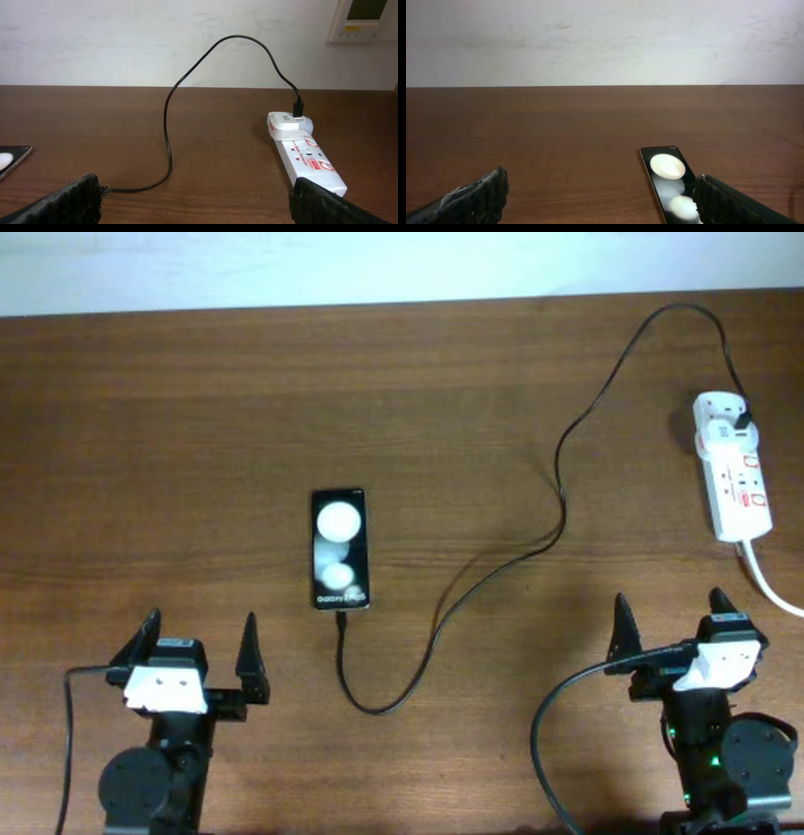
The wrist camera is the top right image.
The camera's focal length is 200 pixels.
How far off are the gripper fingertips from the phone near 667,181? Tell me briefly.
The distance from the fingertips to the phone near 667,181 is 23.8 cm.

